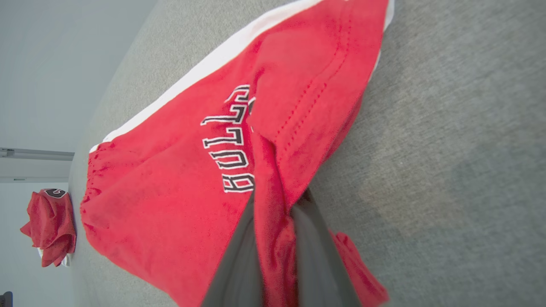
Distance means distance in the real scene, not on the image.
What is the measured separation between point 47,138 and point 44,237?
2.057 ft

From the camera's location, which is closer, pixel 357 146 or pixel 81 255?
pixel 357 146

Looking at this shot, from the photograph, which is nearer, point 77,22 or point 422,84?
point 422,84

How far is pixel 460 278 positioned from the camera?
0.079m

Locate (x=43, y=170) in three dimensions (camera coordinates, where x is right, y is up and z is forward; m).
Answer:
(-0.961, -0.070, 0.834)

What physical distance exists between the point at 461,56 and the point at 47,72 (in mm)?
899

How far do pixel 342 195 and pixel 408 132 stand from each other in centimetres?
4.3

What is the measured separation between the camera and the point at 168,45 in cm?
22.2

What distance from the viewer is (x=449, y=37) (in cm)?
8.6

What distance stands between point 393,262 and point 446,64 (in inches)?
3.54

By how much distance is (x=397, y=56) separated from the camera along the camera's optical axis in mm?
97

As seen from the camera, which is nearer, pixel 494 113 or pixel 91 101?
pixel 494 113

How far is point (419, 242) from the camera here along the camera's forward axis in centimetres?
8.8

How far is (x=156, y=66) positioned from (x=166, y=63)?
2.3cm

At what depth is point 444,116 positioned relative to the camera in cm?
8.6

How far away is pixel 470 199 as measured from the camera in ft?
0.259

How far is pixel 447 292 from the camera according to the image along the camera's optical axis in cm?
8.1

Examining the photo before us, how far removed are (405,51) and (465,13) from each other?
0.026 meters

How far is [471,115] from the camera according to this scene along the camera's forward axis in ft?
0.264

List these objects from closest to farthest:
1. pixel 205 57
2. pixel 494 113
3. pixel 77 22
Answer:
pixel 494 113 → pixel 205 57 → pixel 77 22

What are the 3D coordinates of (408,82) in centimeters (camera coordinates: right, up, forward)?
(6.2, 3.3, 9.4)

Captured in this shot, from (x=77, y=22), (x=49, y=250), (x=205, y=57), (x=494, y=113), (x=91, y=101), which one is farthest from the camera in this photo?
(x=91, y=101)

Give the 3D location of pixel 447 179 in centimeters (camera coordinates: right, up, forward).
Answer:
(7.2, -1.1, 8.4)
